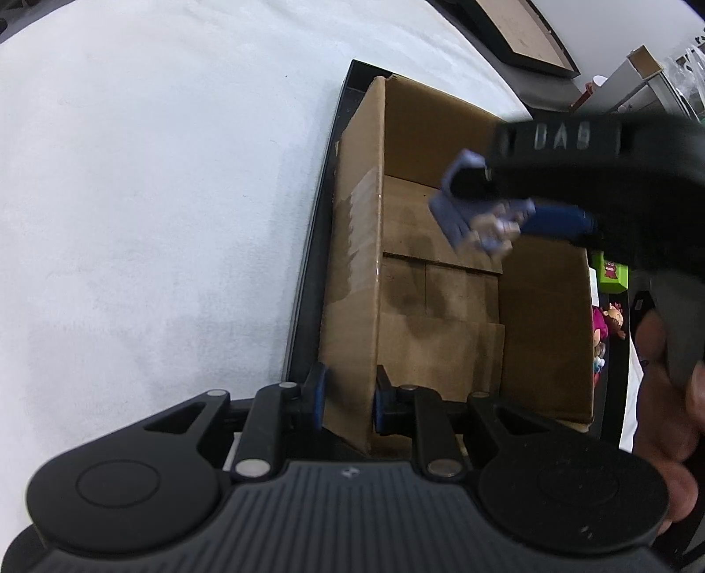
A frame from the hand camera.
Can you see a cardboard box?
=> yes
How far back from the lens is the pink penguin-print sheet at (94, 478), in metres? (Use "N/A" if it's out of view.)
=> N/A
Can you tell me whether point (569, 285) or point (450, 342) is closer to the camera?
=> point (569, 285)
